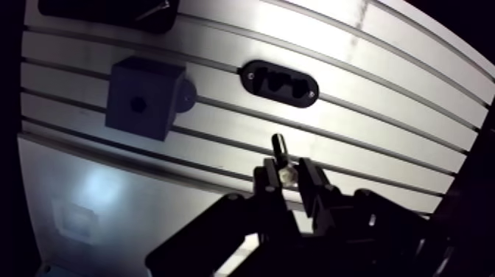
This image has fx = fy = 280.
Would the black oval holder go between two walls 1 in apart?
Answer: No
Give me a length estimate for the black oval holder. Report lengths in inches.
Answer: 4.3 in
The black oval holder or the block, which one's closer?
Answer: The block
